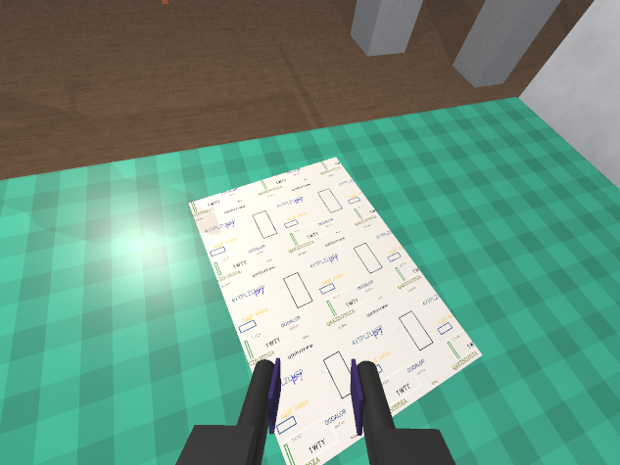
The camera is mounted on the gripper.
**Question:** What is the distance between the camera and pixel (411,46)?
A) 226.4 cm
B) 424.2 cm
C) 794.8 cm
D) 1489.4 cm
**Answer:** A

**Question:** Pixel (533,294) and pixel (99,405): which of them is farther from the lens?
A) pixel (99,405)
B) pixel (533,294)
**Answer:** B

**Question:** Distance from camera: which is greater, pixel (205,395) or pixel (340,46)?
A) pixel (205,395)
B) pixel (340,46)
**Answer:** B

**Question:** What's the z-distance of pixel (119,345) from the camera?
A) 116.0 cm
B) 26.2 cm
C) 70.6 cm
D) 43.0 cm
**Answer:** B

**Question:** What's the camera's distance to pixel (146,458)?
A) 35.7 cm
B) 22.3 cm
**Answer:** B

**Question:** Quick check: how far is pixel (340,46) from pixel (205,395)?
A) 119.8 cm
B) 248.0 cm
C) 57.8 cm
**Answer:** B

